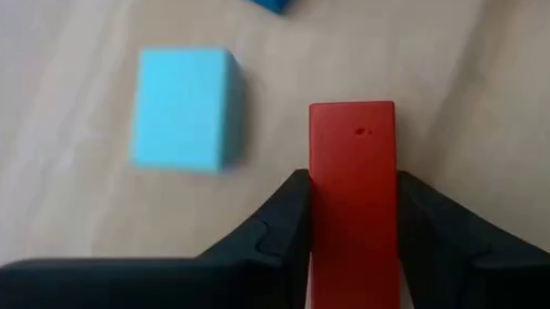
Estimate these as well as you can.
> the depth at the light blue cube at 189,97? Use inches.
3.9 inches.
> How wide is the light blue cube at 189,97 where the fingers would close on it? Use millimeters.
30 millimeters.
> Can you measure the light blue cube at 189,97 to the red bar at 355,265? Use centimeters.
6.6 centimeters.
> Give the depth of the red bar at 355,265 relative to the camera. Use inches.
3.6 inches.
